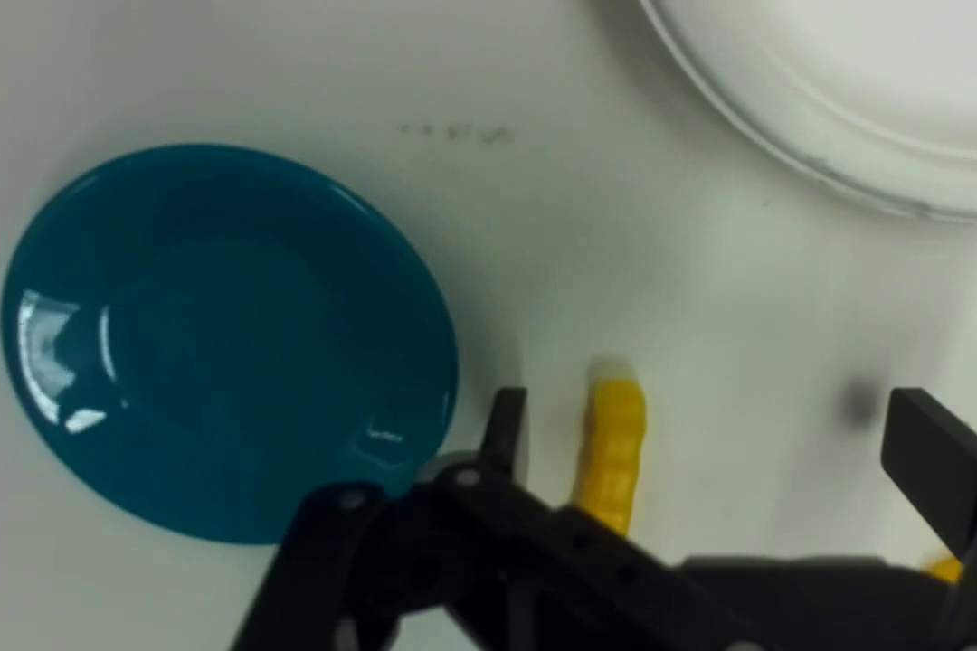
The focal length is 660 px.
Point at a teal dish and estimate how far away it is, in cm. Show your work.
Pixel: (228, 344)
Endpoints: (31, 422), (417, 254)
Apparent size = sqrt((417 - 31)^2 + (422 - 254)^2) = 421 px
Real size ≈ 9.7 cm
Distance from the camera = focal length * real size / apparent size = 660 * 9.7 / 421 = 15.2 cm
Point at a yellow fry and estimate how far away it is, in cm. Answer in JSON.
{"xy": [616, 435], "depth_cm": 16.1}
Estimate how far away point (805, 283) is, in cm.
16.0
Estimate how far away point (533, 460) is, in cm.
17.3
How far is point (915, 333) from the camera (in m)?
0.165
